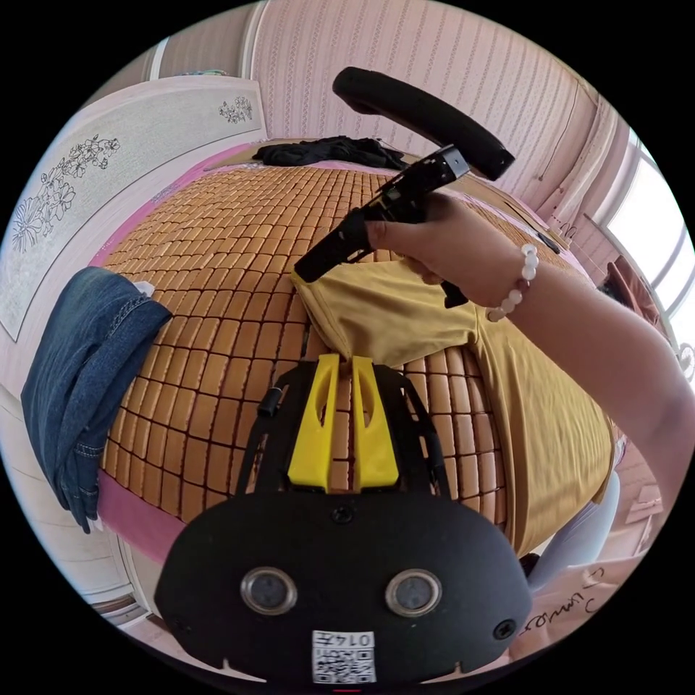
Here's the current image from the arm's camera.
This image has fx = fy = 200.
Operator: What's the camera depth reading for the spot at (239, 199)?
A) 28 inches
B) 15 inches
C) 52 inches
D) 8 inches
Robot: B) 15 inches
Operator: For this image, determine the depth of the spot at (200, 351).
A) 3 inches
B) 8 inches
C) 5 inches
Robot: B) 8 inches
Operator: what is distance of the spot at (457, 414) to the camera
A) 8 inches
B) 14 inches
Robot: A) 8 inches
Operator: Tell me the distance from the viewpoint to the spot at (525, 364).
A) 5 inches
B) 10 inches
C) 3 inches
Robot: B) 10 inches
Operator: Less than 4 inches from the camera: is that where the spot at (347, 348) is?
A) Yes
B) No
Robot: B) No
